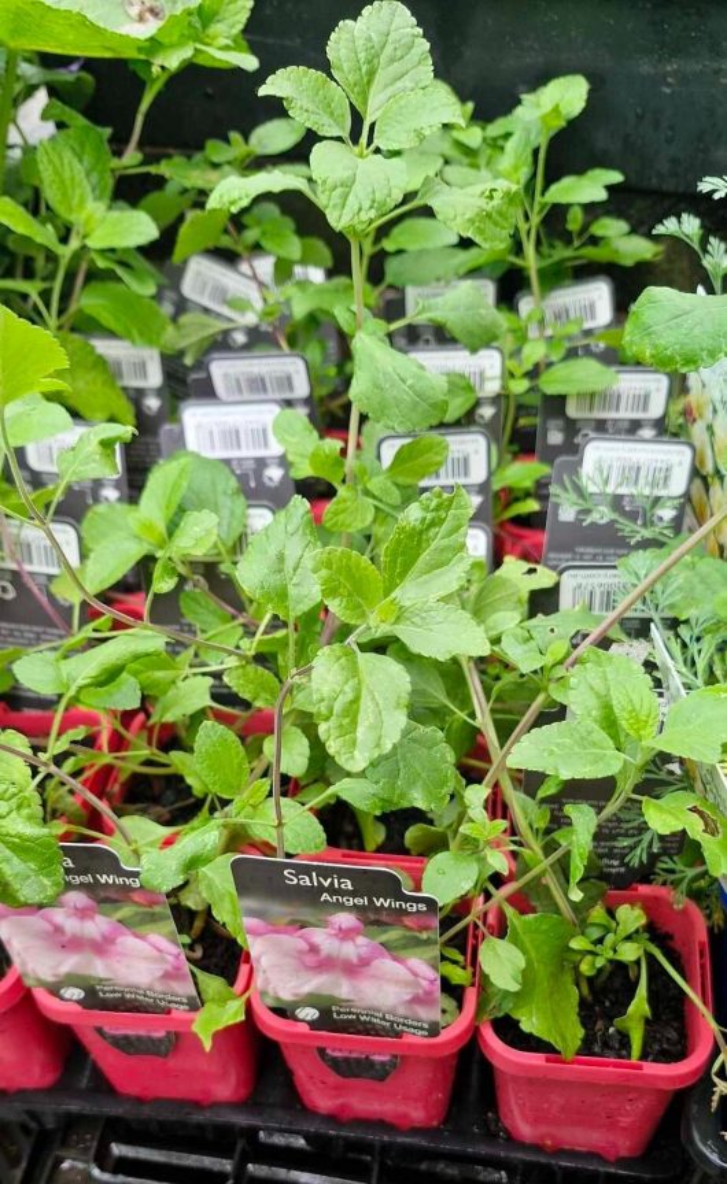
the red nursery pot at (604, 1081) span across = 9.7 cm
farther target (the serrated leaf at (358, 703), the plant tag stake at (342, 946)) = the plant tag stake
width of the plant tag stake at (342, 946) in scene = 6.4 cm
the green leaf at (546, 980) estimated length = 5.6 cm
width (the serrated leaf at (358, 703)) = 3.7 cm
